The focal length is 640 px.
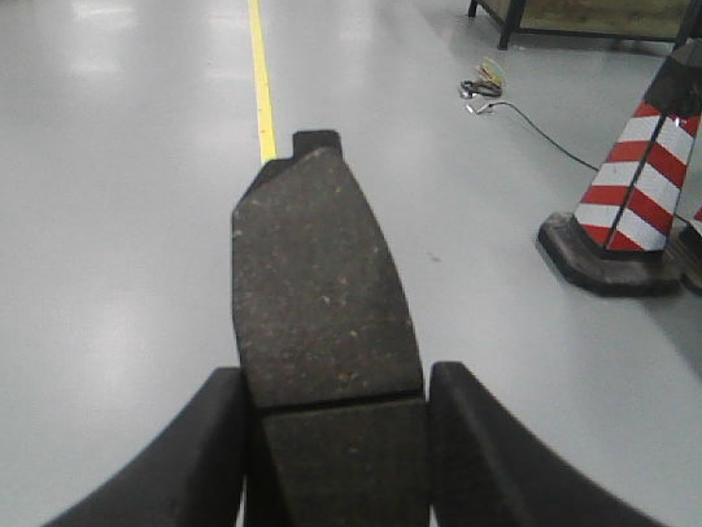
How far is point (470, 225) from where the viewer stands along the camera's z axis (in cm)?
204.7

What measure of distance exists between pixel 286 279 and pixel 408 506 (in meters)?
0.051

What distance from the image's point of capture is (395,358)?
0.417 ft

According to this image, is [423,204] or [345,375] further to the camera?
[423,204]

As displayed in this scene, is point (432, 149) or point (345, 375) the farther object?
point (432, 149)

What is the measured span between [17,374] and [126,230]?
0.539 meters

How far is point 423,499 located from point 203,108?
240.8 cm

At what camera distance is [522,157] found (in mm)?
2447

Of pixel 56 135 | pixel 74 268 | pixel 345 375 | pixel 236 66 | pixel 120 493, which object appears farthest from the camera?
pixel 236 66

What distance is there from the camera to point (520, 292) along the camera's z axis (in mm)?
1832

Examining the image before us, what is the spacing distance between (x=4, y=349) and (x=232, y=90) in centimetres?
180.9

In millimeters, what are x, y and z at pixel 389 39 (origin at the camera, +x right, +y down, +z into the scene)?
(217, -1240, 3535)

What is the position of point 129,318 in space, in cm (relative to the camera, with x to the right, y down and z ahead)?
(-49.5, 12.3, 143.0)

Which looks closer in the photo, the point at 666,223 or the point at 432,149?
the point at 666,223

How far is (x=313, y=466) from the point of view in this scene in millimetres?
122

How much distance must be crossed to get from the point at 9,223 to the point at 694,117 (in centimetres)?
178.2

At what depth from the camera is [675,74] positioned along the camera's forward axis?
1670mm

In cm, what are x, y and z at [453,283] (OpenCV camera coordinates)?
(28.9, 5.7, 180.9)

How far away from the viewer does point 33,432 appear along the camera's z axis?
116.4cm

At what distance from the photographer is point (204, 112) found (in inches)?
92.53

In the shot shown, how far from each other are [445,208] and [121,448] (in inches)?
51.71

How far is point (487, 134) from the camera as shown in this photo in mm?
2607

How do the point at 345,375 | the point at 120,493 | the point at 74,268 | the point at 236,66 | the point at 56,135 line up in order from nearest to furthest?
1. the point at 120,493
2. the point at 345,375
3. the point at 74,268
4. the point at 56,135
5. the point at 236,66
